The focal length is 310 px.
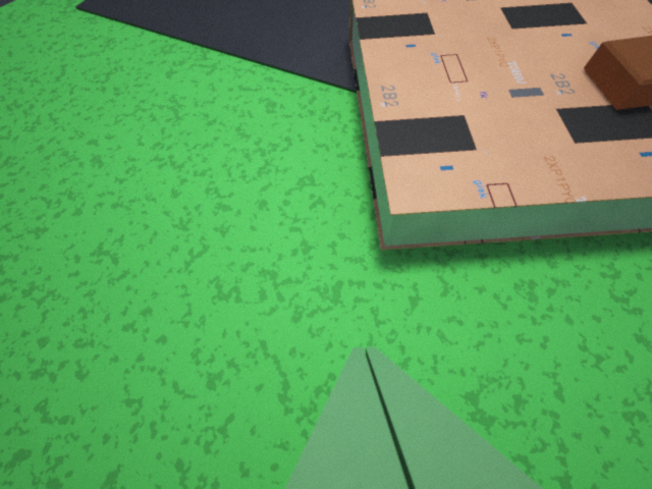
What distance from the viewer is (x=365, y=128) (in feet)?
0.598

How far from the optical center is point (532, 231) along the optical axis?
144mm

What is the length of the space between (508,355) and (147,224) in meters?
0.179

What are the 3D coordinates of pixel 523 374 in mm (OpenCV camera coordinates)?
(78, 52, 125)

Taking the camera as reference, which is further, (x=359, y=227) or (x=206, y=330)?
(x=359, y=227)

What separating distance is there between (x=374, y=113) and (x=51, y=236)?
0.566 feet

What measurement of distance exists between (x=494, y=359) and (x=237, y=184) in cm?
14.7

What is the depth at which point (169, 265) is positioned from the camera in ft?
0.496

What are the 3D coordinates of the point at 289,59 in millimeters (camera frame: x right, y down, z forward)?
(-25, -126, 215)

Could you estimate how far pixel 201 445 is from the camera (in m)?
0.118

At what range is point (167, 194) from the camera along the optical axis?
0.170m

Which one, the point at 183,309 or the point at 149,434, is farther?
the point at 183,309

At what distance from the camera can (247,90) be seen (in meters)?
0.206

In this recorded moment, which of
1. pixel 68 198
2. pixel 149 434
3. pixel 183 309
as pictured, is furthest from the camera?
pixel 68 198

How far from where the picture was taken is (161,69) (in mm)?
218

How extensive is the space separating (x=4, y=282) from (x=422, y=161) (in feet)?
0.661

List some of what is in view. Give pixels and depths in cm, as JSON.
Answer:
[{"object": "book", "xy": [498, 120], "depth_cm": 14.0}, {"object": "block", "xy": [623, 71], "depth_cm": 13.3}]

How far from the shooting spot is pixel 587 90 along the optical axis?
0.481 ft
